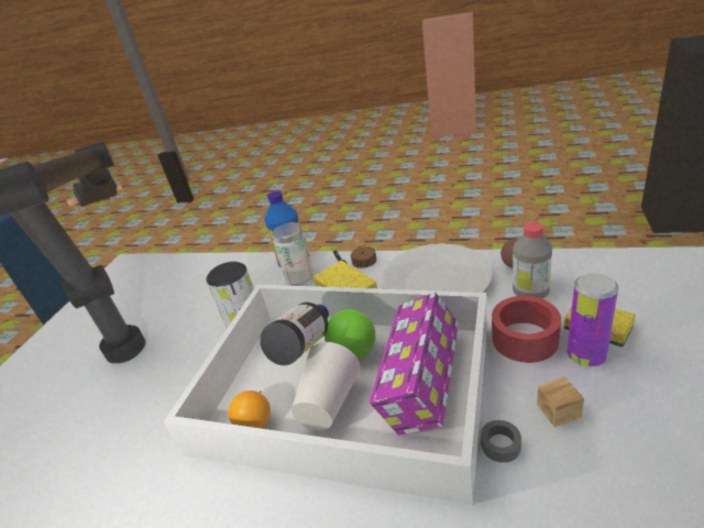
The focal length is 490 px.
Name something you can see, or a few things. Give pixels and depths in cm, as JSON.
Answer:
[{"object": "bottle", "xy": [294, 333], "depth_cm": 66.6}, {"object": "cup", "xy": [325, 384], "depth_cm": 66.2}, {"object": "box", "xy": [416, 366], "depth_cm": 63.1}]

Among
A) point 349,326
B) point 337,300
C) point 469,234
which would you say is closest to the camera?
point 349,326

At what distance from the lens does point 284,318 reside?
0.69 m

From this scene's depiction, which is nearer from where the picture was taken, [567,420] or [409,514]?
[409,514]

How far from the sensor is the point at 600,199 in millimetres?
2370

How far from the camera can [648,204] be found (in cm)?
213.6

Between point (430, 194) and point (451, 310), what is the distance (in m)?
2.00

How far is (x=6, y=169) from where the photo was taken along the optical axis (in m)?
0.62

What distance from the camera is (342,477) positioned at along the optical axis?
0.61 meters

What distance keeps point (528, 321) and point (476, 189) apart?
197.9 centimetres

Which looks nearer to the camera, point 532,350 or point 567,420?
point 567,420

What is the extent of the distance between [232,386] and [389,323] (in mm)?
278

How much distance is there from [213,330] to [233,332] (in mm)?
141

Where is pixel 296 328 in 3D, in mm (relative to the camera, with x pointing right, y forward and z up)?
(-76, 674, -89)

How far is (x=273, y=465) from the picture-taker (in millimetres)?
642

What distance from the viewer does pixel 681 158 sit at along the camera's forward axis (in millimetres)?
1877

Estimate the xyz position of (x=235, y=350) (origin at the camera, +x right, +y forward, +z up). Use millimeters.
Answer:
(-190, 802, -141)

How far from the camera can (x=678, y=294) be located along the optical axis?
79.0cm
